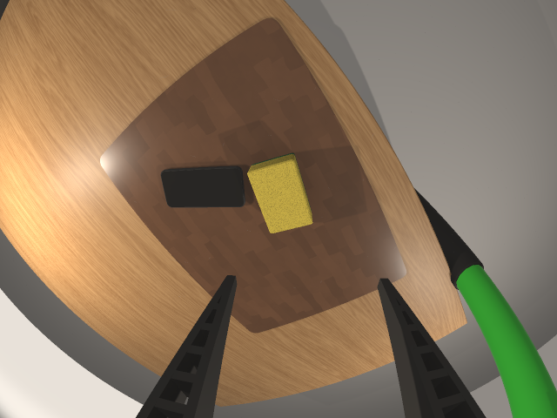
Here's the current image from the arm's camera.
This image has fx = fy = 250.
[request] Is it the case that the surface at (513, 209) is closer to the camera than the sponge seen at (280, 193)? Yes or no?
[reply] no
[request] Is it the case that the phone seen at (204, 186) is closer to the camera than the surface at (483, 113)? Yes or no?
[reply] yes
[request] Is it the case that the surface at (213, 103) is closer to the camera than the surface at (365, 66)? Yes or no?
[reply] yes
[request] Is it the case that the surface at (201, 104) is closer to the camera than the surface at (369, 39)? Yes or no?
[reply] yes
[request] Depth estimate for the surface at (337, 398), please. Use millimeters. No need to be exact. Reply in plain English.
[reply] Relative to the camera, the surface at (337, 398) sits at a depth of 2107 mm.
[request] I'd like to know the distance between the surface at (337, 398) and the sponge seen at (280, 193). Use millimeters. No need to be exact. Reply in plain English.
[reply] Straight-line distance, the surface at (337, 398) to the sponge seen at (280, 193): 2716 mm.
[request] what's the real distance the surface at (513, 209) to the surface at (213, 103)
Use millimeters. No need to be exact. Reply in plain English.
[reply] distance from the surface at (513, 209) to the surface at (213, 103) is roughly 1603 mm
